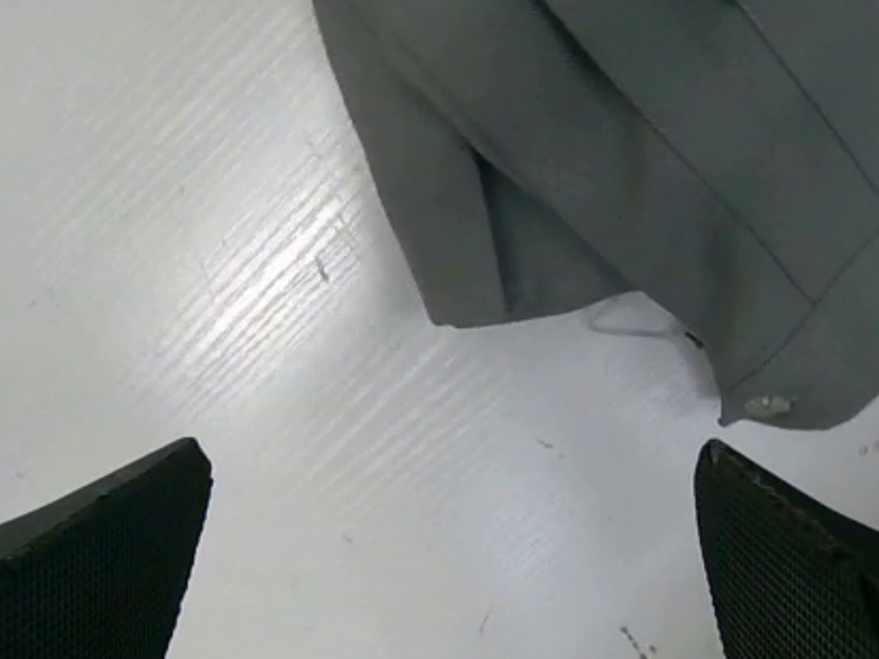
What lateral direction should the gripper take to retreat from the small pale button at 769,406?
Left
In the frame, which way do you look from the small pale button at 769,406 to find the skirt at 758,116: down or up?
Up
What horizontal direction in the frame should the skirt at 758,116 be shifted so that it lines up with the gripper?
Left
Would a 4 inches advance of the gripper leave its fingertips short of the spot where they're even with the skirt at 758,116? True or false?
True
